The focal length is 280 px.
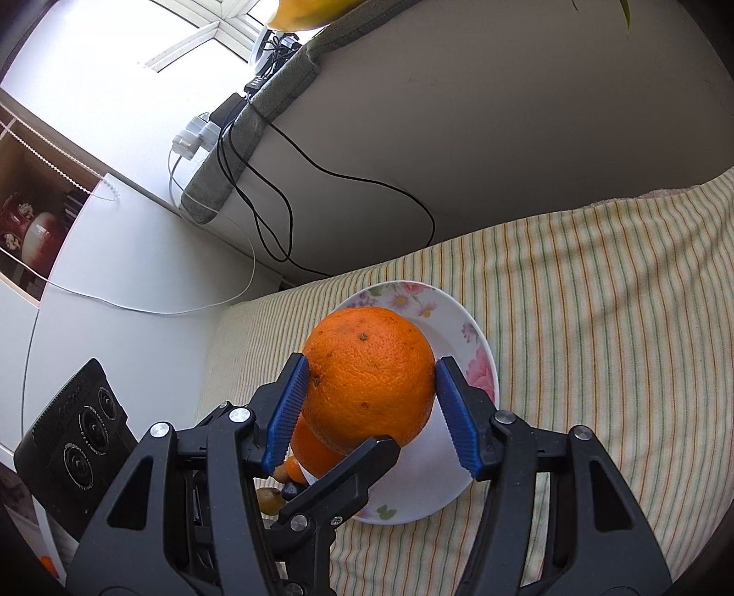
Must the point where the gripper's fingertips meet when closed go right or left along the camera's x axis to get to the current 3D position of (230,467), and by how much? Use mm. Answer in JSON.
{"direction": "left", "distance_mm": 35}

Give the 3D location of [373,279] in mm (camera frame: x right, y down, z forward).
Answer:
(4, -11, 277)

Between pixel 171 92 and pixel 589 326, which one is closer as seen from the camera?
pixel 589 326

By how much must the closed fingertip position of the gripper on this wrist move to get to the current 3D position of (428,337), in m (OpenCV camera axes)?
(0.042, -0.003, 0.068)

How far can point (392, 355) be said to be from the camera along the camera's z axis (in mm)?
110

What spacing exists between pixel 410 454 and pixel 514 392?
0.082 meters

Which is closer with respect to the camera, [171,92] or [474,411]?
[474,411]

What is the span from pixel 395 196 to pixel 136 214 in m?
0.518

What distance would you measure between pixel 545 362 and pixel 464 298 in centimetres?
8.0

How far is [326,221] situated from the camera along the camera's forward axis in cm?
45.3

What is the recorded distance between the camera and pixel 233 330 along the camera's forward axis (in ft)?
1.507

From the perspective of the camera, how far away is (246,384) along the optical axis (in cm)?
36.1

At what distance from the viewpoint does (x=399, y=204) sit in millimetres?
400

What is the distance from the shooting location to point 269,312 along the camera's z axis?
39.2cm

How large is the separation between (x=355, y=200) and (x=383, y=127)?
0.134 metres

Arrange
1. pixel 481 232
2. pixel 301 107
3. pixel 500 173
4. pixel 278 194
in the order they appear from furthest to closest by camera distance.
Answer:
pixel 278 194 → pixel 500 173 → pixel 301 107 → pixel 481 232

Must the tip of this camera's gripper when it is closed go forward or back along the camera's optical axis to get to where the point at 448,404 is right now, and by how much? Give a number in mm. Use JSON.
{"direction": "back", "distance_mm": 33}

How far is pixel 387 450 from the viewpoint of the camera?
0.093 metres

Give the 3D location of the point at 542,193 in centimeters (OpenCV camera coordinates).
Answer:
(24.0, -13.5, 32.1)

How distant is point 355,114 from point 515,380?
30.0 centimetres

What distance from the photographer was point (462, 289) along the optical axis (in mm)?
210

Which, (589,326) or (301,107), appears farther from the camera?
(301,107)

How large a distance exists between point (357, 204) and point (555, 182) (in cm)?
28.9

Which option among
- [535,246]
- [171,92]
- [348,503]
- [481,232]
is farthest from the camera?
[171,92]

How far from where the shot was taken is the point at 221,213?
1.520 ft

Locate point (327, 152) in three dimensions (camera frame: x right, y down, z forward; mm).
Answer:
(-52, -176, 326)

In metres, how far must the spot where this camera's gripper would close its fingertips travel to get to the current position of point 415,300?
0.084
